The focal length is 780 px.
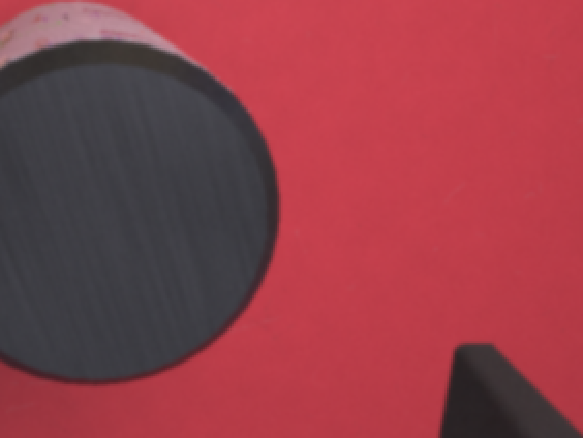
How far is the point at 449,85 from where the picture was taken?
0.938 ft

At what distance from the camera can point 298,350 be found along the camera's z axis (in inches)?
11.95

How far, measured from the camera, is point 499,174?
0.30m

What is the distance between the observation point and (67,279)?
0.15 metres

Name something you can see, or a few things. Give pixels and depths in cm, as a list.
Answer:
- can [94, 201]: 14.7 cm
